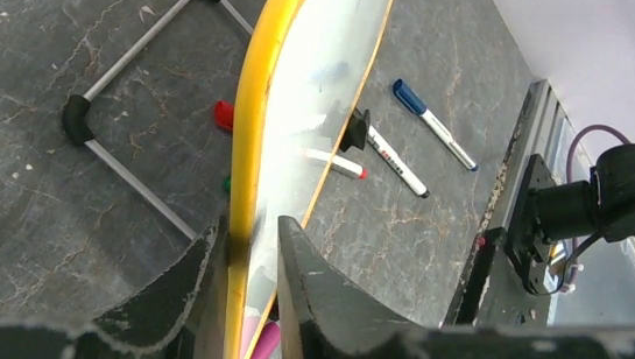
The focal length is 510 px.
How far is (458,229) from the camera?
50.2 centimetres

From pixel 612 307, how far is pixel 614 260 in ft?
0.319

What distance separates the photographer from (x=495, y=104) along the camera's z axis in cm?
66.1

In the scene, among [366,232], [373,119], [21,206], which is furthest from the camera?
[373,119]

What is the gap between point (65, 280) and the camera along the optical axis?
22.0cm

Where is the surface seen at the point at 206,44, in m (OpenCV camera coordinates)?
(-0.072, -0.088, 0.321)

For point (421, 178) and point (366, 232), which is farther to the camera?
point (421, 178)

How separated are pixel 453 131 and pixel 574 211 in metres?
0.168

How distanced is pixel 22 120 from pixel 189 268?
0.170m

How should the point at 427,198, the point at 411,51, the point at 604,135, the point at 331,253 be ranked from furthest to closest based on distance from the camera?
the point at 604,135 → the point at 411,51 → the point at 427,198 → the point at 331,253

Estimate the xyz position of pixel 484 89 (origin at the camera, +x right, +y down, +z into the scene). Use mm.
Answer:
(203, -112, 648)

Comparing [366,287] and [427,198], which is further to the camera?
[427,198]

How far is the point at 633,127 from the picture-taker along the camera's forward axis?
0.843 meters

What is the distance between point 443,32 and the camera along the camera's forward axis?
60.3 centimetres

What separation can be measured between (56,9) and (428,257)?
34.5 cm

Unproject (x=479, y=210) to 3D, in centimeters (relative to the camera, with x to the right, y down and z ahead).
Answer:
(16.6, 3.2, 54.8)

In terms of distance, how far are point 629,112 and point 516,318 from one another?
0.471 meters

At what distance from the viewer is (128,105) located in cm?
26.7

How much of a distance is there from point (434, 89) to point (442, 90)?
16 mm

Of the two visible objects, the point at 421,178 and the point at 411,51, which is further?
the point at 411,51

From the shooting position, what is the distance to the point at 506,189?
24.65 inches

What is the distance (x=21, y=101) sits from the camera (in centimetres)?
22.3

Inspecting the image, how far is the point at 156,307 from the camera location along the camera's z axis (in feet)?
0.272
